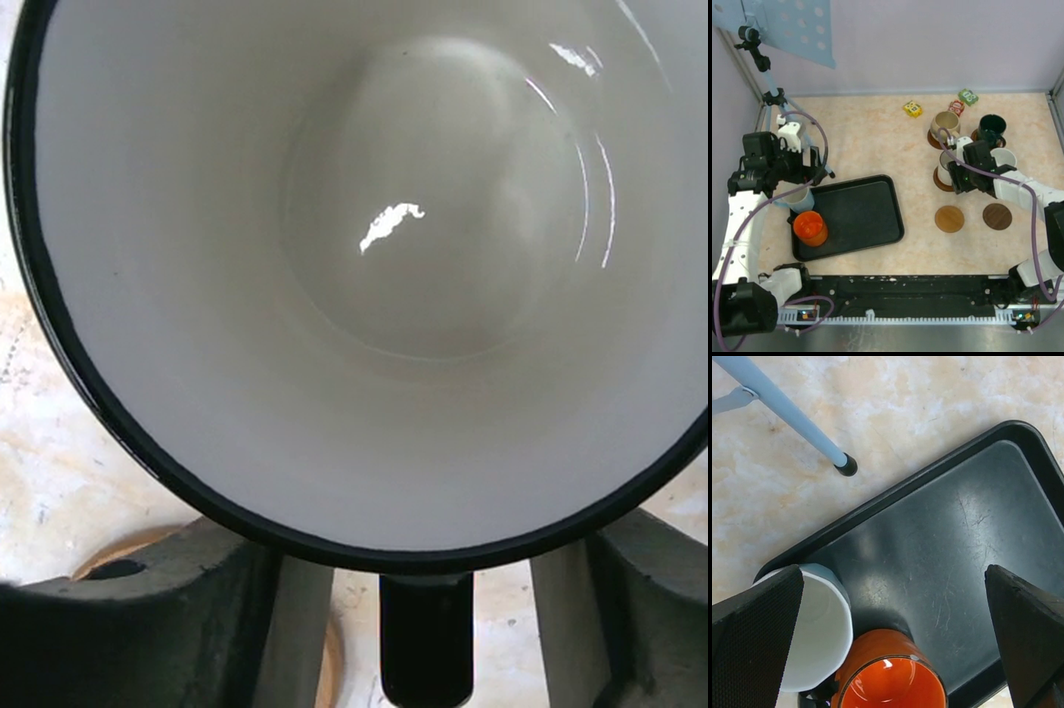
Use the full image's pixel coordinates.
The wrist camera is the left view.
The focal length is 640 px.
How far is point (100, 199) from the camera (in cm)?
8.5
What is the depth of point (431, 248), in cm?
15.2
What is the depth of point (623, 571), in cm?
7.3
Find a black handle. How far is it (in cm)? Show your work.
Pixel: (427, 651)
Endpoints: (379, 640), (472, 640)
Size in the image = 472 − 379 = 93 px
Real size ≈ 1.5 cm
Depth = focal length × real size / size in the image = 640 × 1.5 / 93 = 10.3 cm
